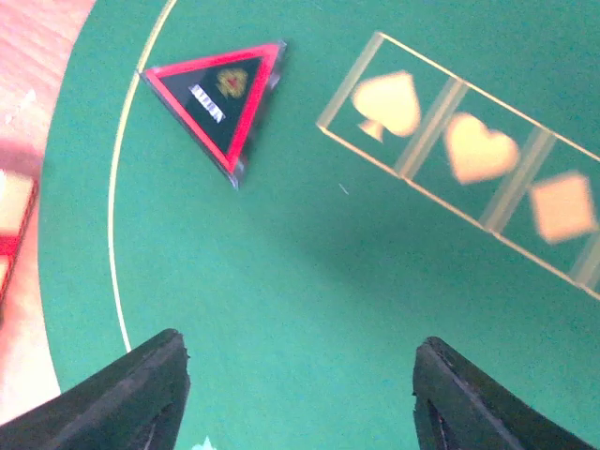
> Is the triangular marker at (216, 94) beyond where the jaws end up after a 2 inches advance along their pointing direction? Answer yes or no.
Yes.
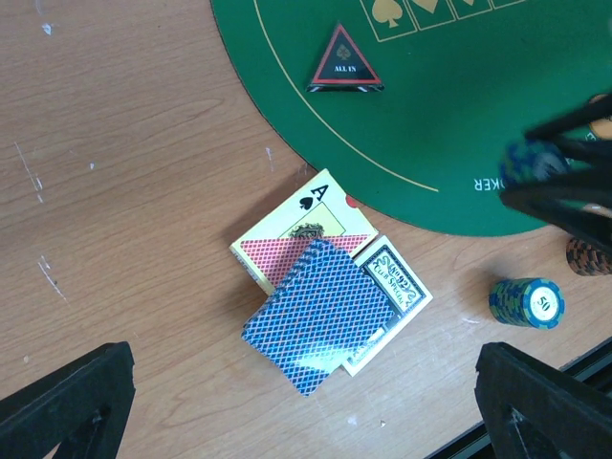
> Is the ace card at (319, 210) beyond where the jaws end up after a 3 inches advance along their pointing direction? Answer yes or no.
Yes.
